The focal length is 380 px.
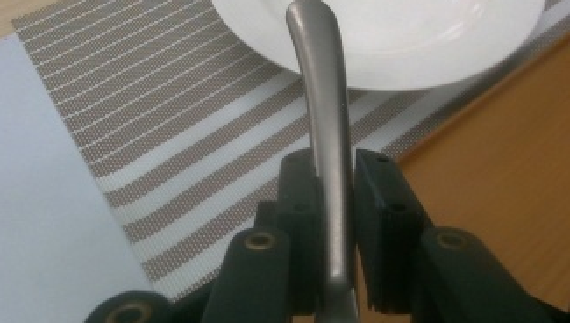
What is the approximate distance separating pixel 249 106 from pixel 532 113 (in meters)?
0.17

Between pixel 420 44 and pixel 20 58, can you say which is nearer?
pixel 420 44

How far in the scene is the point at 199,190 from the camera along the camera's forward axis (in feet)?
0.68

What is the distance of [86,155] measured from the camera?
0.22 m

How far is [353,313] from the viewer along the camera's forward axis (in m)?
0.08

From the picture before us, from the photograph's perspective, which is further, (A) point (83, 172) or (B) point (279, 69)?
(B) point (279, 69)

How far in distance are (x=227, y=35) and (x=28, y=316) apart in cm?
19.1

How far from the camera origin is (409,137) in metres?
0.22

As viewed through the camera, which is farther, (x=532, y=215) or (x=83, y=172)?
(x=83, y=172)

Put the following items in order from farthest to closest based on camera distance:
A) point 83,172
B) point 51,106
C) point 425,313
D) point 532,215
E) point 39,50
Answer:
point 39,50 → point 51,106 → point 83,172 → point 532,215 → point 425,313

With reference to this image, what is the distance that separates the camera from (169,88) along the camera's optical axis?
0.24 metres

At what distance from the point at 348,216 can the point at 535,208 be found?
152mm

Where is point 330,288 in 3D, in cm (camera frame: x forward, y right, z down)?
(8.6, 1.0, 2.9)

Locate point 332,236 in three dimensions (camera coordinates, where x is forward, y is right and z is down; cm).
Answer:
(9.0, 1.1, 1.8)

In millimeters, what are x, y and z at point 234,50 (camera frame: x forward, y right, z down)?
(249, -33, -73)

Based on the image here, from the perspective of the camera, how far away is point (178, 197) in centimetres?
20.4

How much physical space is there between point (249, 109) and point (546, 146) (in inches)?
6.68

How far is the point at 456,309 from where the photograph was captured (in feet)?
0.18

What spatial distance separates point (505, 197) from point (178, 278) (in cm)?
17.2

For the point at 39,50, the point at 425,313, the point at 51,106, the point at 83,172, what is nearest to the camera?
the point at 425,313

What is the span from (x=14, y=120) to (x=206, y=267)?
15.2 centimetres

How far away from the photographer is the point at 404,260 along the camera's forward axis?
75 millimetres

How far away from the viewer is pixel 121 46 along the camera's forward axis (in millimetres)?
254
